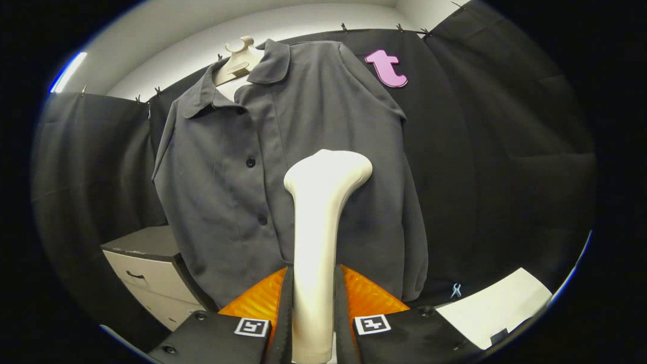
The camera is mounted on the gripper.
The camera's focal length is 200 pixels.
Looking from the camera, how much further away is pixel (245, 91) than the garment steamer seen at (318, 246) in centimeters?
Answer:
around 15.8 cm
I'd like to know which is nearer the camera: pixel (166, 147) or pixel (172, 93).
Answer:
pixel (166, 147)
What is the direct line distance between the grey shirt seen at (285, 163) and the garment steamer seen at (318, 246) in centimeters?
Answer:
around 18.1 cm
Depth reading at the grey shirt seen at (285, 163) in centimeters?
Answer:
around 28.0 cm
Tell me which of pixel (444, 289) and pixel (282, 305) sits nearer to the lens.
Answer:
pixel (282, 305)
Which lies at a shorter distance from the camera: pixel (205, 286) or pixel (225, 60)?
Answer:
pixel (205, 286)
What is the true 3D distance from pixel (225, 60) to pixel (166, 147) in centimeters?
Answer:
around 26.6 cm
